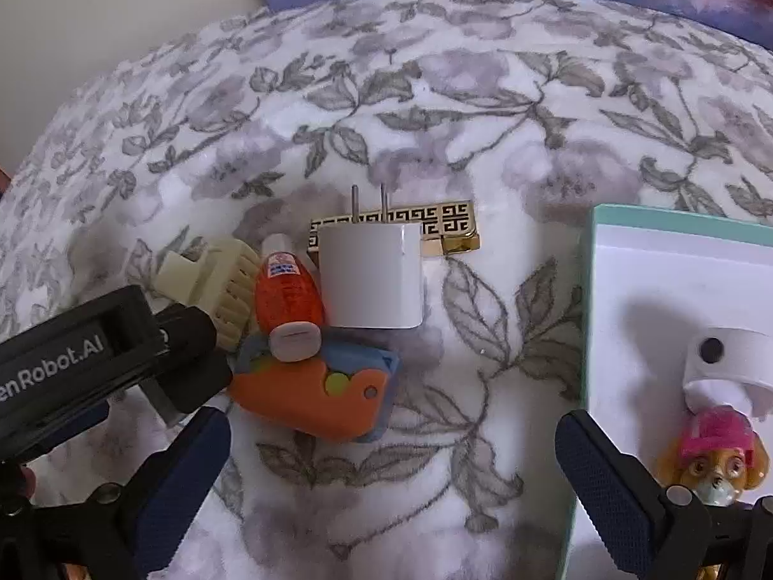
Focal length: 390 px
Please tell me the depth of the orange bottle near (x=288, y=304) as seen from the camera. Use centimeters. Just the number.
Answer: 15.2
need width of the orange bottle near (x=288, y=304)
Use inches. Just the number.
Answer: 1.1
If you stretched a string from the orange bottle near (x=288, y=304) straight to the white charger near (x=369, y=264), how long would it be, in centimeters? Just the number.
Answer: 3.6
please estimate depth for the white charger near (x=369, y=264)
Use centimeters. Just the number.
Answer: 15.2
